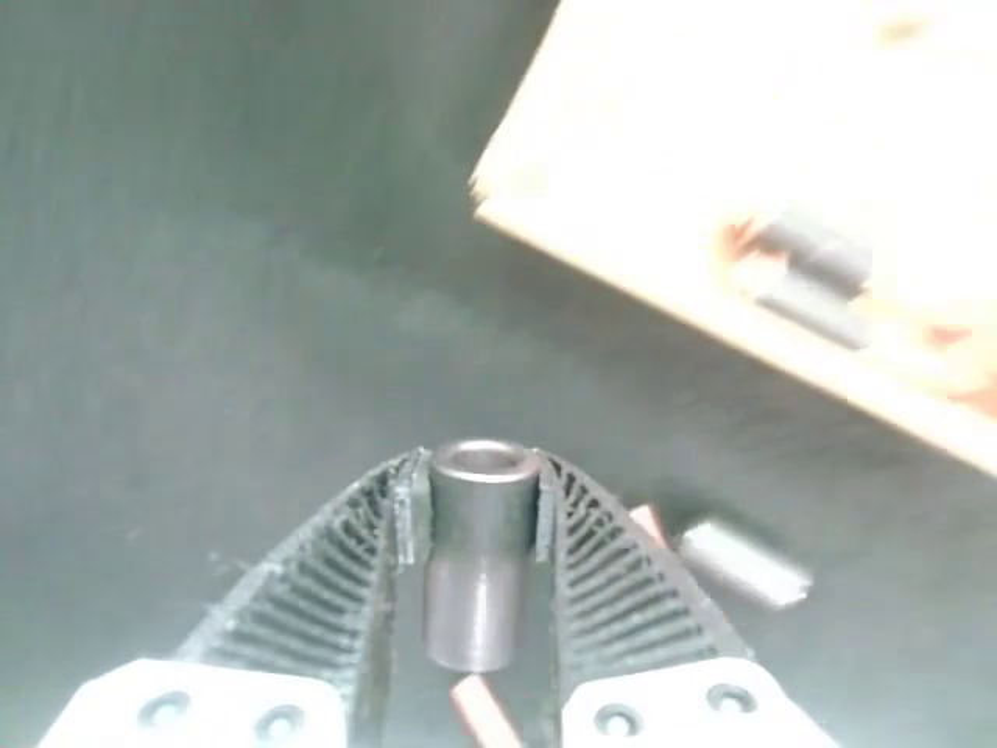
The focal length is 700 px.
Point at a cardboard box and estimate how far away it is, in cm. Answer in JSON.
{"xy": [655, 187], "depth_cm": 21.9}
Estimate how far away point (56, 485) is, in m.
0.271
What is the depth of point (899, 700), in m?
0.221
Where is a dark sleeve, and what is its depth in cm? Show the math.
Position in the image: (471, 563)
Edges: (430, 553), (529, 559)
Size in pixels = sqrt((529 - 430)**2 + (559 - 553)**2) = 99 px
Real size ~ 1.7 cm
Depth = focal length * real size / size in pixels = 700 * 1.7 / 99 = 12.0 cm
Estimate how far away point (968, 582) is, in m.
0.214
